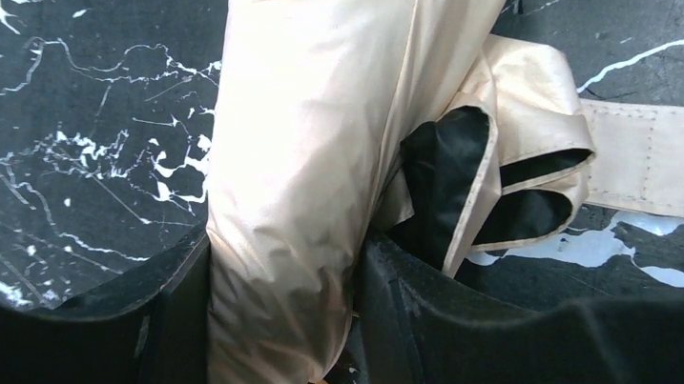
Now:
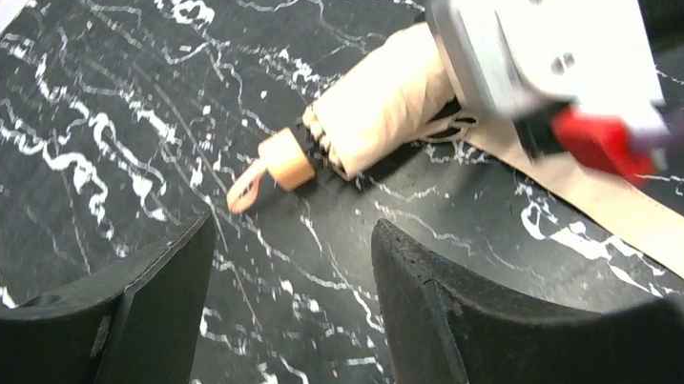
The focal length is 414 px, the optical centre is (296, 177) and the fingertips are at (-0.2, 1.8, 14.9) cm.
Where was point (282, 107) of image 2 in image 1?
[91, 208]
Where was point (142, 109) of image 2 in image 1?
out of view
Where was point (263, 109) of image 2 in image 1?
[76, 221]
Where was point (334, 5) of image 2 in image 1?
[75, 34]
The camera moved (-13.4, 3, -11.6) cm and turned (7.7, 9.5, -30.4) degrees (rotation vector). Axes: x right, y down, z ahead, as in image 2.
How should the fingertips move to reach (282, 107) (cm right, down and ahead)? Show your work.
Match in image 1: (91, 208)
Lens distortion: small
With the camera's turn undone = (91, 208) rotated by (-7.7, -9.5, 30.4) degrees = (-1, 129)
Shift in x = -1 - 282 = -283 px
Pixels from centre = -1 - 296 = -297 px
Depth = (focal length × move right - pixels from centre × move ahead) / shift = (414 × (-13.4) - (-297) × (-11.6)) / (-283) = (-5547.6 - 3445.2) / (-283) = -8992.8 / (-283) = 31.8 cm
Right of the camera = (x - centre x) × depth / focal length = (282 - 296) × 31.8 / 414 = -1.1 cm
Down from the camera = (y - centre y) × depth / focal length = (107 - 177) × 31.8 / 414 = -5.4 cm
From the fingertips = (right, down, depth) - fingertips = (-1.1, -5.4, 31.8) - (-0.2, 1.8, 14.9) = (-0.9, -7.2, 16.9) cm
Would the fingertips close on that exact spot? no
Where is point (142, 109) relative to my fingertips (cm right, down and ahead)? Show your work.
Match in image 1: out of view, so can't triangulate
Depth by eye ≈ 34.9 cm
Right of the camera = (x - centre x) × depth / focal length = (142 - 296) × 34.9 / 414 = -13.0 cm
Down from the camera = (y - centre y) × depth / focal length = (109 - 177) × 34.9 / 414 = -5.7 cm
From the fingertips = (right, down, depth) - fingertips = (-13.0, -5.7, 34.9) - (-0.2, 1.8, 14.9) = (-12.8, -7.5, 20.0) cm
Would the fingertips close on that exact spot? no
